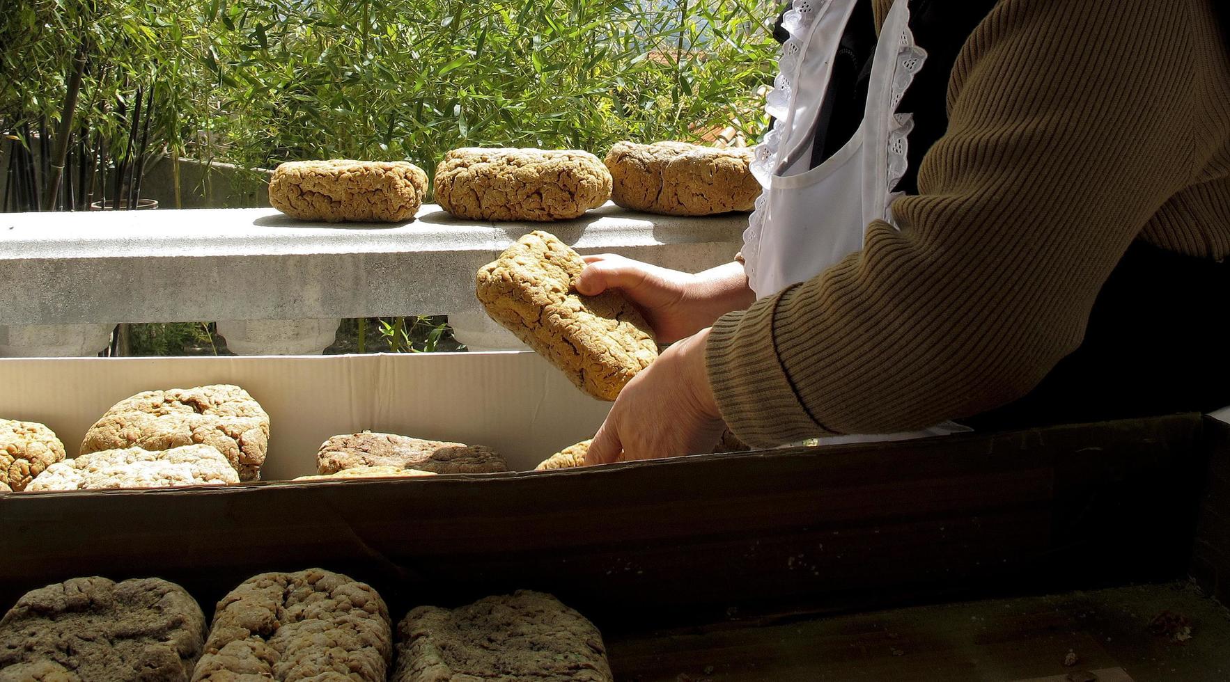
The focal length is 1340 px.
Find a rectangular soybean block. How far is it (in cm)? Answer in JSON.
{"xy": [405, 454], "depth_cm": 129.2}
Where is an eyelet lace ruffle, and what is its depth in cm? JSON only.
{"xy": [899, 120], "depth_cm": 91.1}
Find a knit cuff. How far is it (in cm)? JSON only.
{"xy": [756, 380], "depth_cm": 88.6}
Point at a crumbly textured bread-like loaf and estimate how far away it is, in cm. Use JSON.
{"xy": [139, 470], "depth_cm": 116.1}
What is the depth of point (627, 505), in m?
0.808
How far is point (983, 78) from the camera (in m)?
0.816
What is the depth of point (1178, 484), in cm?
85.8
